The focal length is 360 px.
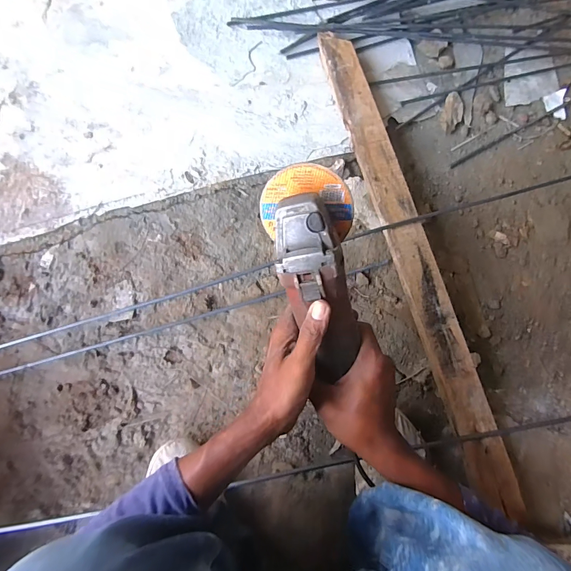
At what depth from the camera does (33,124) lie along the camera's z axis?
2.070 ft

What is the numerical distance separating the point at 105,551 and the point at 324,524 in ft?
1.41

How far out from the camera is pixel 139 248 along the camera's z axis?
2.025ft

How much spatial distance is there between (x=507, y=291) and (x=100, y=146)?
2.496 ft

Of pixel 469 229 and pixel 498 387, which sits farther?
pixel 469 229

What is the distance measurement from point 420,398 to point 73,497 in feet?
1.88

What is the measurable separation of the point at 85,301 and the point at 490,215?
0.73 metres

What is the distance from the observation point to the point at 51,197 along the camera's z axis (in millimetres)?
621

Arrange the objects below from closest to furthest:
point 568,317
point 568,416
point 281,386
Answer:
point 281,386 < point 568,416 < point 568,317

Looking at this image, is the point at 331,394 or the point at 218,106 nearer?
the point at 331,394

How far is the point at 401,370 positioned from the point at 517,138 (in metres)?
0.50

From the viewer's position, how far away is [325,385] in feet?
1.26

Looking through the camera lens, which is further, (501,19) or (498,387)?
(501,19)

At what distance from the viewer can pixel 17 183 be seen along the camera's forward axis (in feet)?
2.06

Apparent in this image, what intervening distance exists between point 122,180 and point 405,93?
1.786 ft

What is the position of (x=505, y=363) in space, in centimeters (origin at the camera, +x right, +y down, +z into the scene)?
(38.2, 13.4, 58.6)

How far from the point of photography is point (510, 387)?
0.57 meters

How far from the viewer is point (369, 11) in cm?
63.9

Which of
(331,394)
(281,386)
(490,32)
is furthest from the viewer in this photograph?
(490,32)

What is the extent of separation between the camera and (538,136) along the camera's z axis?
645 mm

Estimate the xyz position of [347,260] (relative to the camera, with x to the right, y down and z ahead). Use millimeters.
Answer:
(114, -45, 631)

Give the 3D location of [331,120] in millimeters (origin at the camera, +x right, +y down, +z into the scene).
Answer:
(88, -305, 643)

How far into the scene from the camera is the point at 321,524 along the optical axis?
537mm
